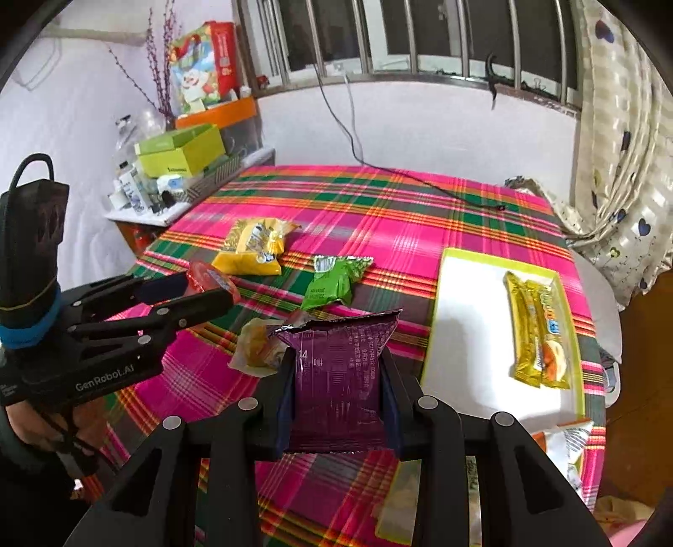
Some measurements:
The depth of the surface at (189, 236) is 43.8 cm.
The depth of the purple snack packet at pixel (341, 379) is 9.4 cm.
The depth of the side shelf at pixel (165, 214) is 57.0 cm.
